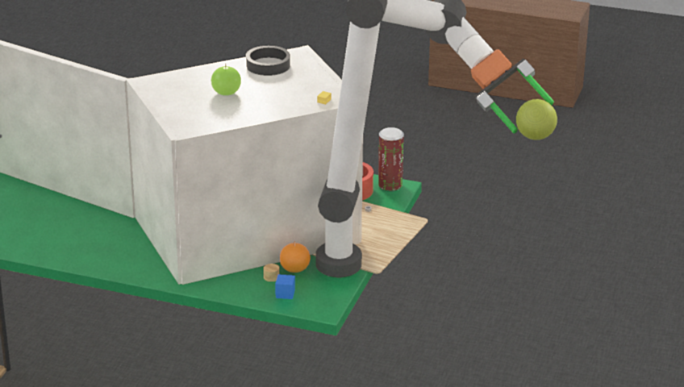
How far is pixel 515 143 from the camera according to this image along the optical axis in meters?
5.88

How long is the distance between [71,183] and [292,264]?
57.1 centimetres

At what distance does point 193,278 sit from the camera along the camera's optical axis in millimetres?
3430

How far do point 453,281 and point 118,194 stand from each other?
1732 millimetres

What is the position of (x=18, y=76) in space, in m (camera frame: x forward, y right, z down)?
(3.637, -0.683, -0.247)

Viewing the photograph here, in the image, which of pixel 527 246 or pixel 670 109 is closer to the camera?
pixel 527 246

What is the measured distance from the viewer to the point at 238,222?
3410 millimetres

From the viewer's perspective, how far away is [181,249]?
11.106 feet

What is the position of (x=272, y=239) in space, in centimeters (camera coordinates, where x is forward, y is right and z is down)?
(346.4, -14.1, 9.2)

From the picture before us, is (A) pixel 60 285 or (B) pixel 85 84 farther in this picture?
(A) pixel 60 285

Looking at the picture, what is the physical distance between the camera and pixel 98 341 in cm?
486.8

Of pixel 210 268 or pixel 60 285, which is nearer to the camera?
pixel 210 268

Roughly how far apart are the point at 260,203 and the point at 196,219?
13.4cm

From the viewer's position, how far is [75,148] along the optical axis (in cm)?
364.1

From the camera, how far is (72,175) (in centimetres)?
368.3

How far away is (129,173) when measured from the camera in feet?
11.77

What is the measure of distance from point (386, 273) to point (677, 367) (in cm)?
92.6
